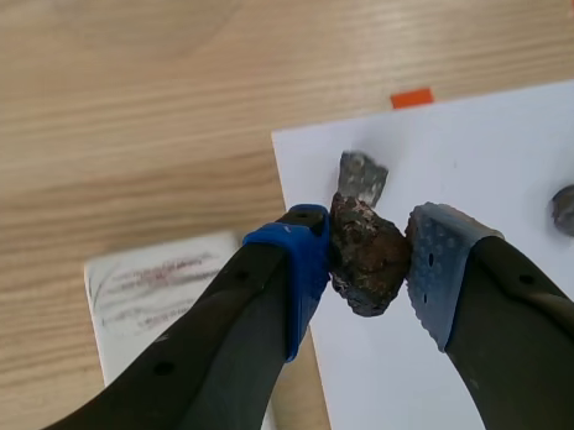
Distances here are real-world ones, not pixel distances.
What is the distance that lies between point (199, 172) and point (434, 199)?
10.5cm

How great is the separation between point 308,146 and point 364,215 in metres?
0.09

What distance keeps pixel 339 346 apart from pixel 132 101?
138 mm

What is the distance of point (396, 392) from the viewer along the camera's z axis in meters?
0.21

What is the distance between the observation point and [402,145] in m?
0.22

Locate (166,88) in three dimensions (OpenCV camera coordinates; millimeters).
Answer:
(-52, -55, 218)

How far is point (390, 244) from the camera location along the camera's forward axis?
0.13 metres

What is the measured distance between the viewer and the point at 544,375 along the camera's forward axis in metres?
0.08

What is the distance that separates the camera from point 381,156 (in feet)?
0.71

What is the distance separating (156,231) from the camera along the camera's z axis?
211mm

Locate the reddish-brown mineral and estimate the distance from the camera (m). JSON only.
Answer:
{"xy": [366, 252], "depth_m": 0.127}

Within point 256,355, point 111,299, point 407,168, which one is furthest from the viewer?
point 407,168

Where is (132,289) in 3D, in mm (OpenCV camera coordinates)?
(-60, 29, 194)

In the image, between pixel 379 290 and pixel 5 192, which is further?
pixel 5 192

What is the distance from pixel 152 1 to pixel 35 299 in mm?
138

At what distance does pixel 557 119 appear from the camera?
0.22 metres

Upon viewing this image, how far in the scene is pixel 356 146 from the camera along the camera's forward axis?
21.7 cm

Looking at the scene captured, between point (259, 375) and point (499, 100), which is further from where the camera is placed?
point (499, 100)
